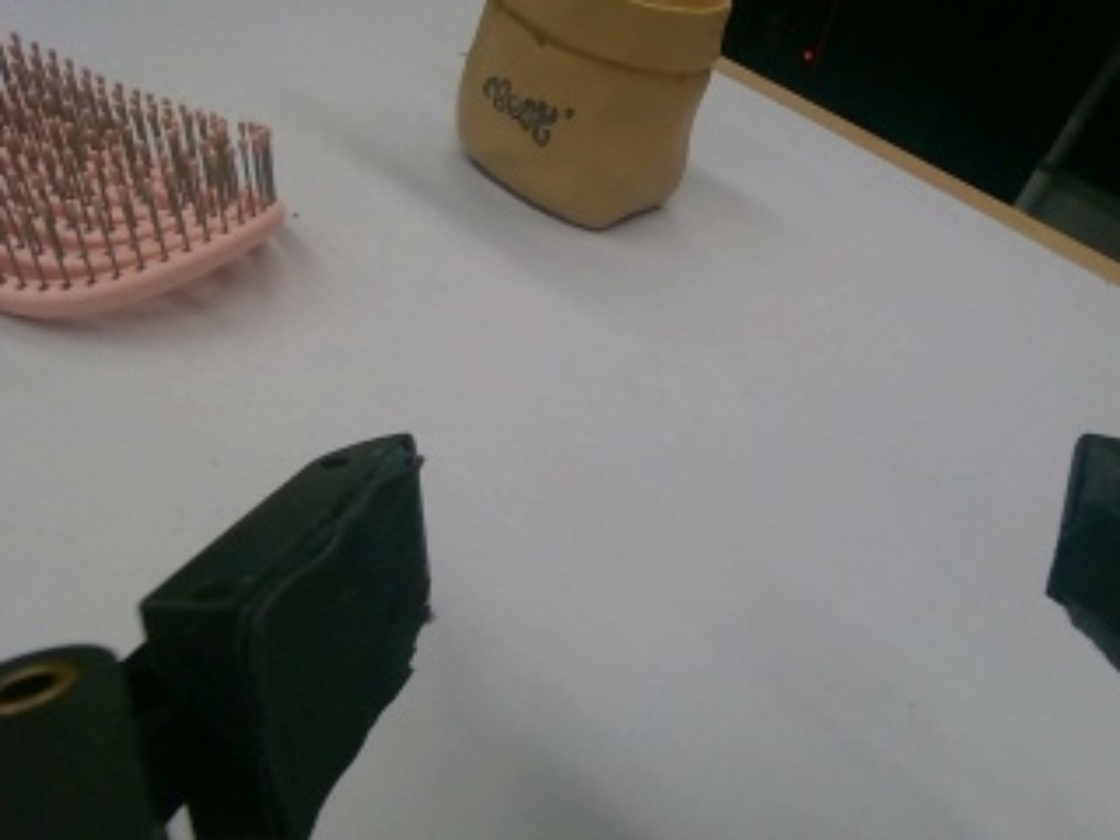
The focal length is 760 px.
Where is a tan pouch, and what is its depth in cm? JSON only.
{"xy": [593, 106], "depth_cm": 24.1}
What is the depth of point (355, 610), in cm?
7.4
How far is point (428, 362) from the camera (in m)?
0.20
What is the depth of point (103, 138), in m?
0.19
